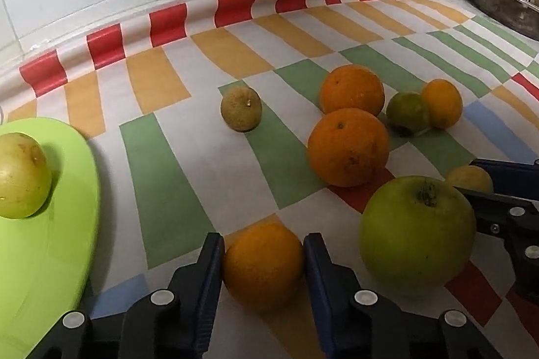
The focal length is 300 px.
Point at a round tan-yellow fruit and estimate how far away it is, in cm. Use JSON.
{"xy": [240, 106], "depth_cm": 17.5}
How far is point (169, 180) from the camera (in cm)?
16.3
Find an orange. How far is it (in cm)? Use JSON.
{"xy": [347, 144], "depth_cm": 13.6}
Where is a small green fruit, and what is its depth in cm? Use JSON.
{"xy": [407, 111], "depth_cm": 17.0}
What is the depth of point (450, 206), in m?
0.097
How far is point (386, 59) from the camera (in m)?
0.250
